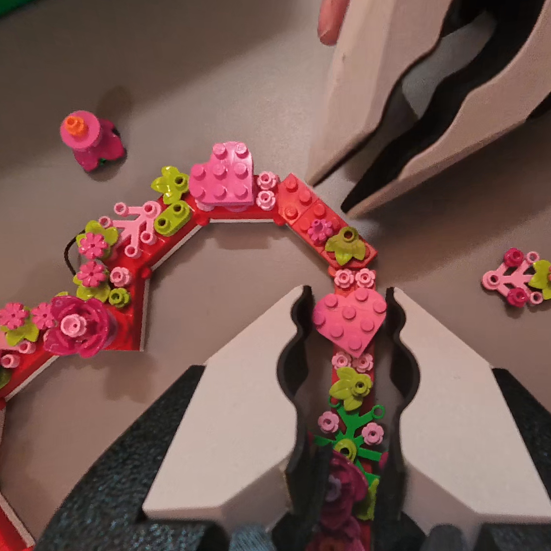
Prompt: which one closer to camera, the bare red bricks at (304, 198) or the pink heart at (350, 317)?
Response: the pink heart

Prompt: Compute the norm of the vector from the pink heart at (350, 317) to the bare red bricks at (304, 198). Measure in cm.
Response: 5.1 centimetres

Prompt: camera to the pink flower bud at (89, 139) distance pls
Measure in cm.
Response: 18.0 centimetres

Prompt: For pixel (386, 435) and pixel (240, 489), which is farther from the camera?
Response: pixel (386, 435)

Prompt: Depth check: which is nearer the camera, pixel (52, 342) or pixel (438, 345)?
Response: pixel (438, 345)

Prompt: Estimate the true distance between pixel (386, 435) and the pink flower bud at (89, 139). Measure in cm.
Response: 16.8 centimetres

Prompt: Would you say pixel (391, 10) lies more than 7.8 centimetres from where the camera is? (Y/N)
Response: Y

